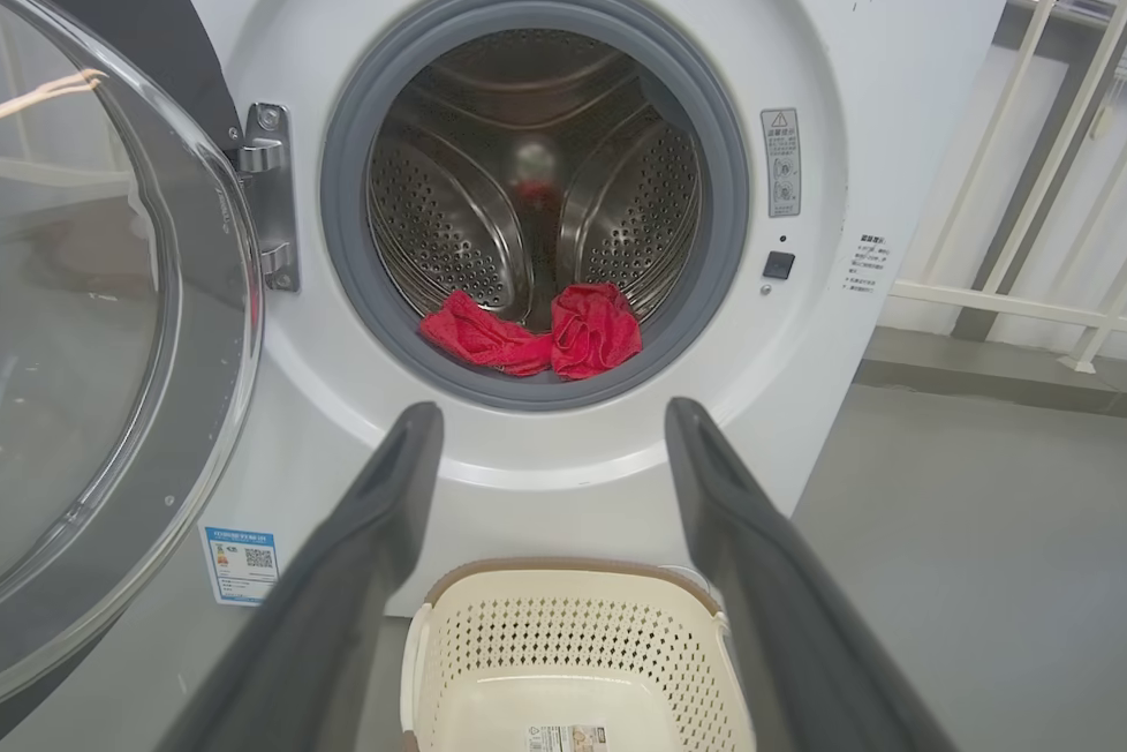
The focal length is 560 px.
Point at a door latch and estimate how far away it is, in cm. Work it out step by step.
Pixel: (267, 182)
Endpoints: (260, 102), (274, 289)
Span in pixels = sqrt((274 - 260)**2 + (289 - 102)**2) = 188 px
Real span ~ 14.1 cm
Depth = focal length * real span / span in pixels = 560 * 14.1 / 188 = 42.0 cm
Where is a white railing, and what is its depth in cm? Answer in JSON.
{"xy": [1107, 321], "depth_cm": 139.2}
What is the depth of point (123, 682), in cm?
54.4
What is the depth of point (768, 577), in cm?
6.8
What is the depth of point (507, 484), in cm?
54.7
